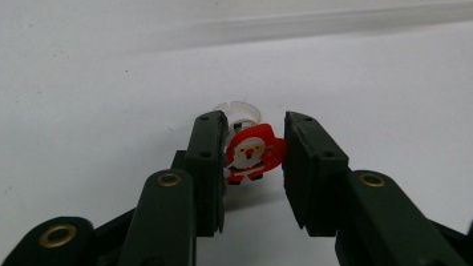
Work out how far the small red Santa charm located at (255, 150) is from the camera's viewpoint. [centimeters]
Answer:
Roughly 9.8cm
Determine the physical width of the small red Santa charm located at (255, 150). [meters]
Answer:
Roughly 0.020m
